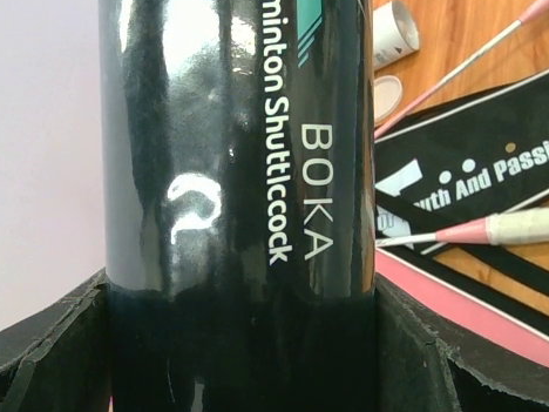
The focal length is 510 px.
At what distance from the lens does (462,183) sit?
47.0 centimetres

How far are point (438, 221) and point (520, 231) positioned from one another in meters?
0.08

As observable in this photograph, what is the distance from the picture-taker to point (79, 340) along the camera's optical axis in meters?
0.10

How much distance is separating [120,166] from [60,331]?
0.04 metres

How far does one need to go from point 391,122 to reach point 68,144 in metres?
0.46

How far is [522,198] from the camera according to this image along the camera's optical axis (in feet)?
1.39

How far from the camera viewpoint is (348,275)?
108 millimetres

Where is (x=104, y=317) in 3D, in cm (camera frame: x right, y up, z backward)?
(-4.1, -2.7, -12.0)

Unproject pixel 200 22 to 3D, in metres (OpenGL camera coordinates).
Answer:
(-0.014, 0.035, -0.097)

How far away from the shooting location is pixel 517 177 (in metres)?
0.43

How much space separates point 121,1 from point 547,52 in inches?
19.85

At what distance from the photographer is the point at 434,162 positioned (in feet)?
1.65

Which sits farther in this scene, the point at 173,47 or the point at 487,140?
the point at 487,140

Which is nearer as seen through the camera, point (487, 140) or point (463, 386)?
point (463, 386)

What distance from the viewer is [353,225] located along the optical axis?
0.358 feet

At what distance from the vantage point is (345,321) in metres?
0.11

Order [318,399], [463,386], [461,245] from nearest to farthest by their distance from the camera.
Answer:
1. [463,386]
2. [318,399]
3. [461,245]

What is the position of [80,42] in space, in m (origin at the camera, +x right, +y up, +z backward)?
(-0.302, 0.253, -0.778)

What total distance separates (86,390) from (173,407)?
0.02m

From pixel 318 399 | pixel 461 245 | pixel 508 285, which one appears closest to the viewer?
pixel 318 399

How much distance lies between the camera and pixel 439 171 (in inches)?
19.45

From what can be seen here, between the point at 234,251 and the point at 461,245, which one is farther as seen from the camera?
the point at 461,245

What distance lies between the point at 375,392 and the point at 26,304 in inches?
25.38
